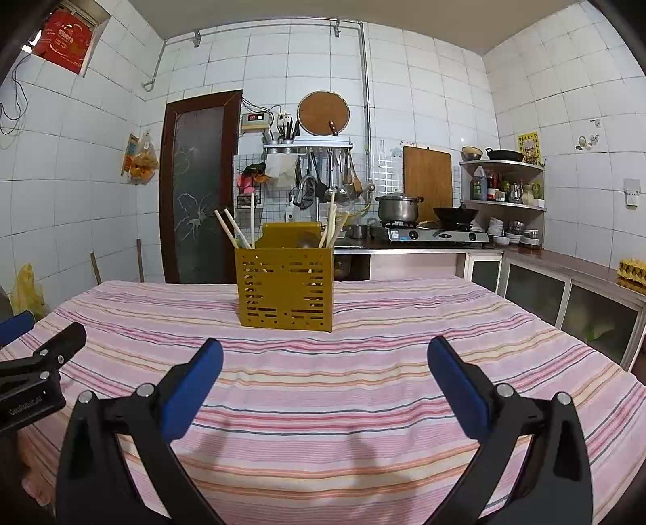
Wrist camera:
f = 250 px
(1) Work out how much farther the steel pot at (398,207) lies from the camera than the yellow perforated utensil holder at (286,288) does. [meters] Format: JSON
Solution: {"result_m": 0.96}
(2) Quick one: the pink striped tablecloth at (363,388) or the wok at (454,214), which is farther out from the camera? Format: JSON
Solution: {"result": "wok"}
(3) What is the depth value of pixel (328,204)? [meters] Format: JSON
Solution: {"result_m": 1.62}
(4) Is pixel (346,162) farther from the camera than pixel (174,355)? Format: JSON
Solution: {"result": true}
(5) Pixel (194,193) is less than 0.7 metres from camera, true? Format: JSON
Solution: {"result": false}
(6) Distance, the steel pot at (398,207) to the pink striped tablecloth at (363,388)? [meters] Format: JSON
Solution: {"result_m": 1.25}
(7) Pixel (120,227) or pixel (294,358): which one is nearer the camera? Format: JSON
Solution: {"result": "pixel (294,358)"}
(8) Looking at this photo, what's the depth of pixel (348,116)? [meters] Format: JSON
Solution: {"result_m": 1.56}
